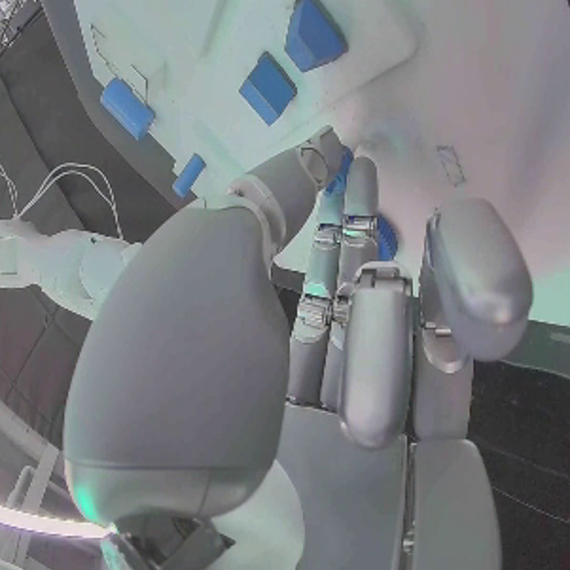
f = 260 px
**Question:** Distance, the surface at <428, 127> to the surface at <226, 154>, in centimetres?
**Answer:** 17.0

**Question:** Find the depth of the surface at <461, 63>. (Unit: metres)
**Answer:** 0.063

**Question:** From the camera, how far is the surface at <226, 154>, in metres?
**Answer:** 0.211

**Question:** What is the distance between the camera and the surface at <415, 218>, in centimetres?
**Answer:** 13.3

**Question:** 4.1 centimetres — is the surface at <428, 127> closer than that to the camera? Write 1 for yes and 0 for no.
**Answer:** 0

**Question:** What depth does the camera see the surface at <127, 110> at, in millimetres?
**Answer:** 230

